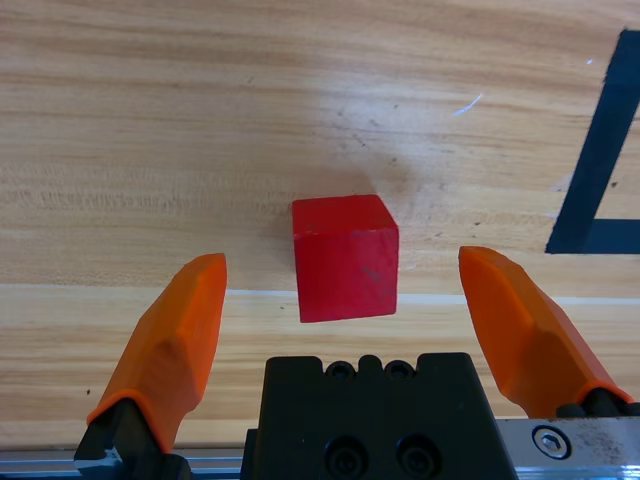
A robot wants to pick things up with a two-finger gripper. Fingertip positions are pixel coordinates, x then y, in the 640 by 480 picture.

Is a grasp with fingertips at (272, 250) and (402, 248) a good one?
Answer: Yes

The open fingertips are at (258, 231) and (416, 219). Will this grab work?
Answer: Yes

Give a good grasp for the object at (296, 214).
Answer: [[269, 249], [404, 241]]

